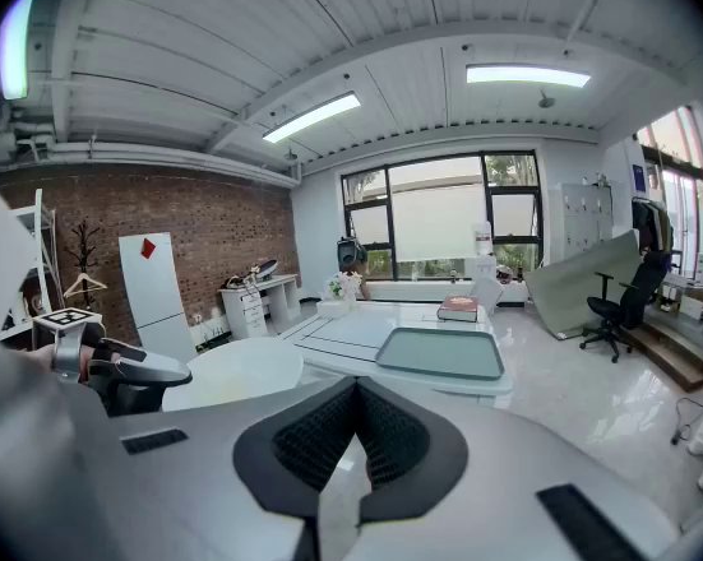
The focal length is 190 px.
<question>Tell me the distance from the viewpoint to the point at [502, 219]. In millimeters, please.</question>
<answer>2604 millimeters.</answer>
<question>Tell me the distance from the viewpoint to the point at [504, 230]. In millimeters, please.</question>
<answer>2618 millimeters.</answer>
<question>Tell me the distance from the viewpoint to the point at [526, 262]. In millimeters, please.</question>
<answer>2552 millimeters.</answer>
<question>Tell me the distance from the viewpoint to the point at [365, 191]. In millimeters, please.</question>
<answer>3588 millimeters.</answer>
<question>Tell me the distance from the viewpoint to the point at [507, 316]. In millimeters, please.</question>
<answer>2289 millimeters.</answer>
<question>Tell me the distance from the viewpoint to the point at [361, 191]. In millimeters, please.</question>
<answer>3623 millimeters.</answer>
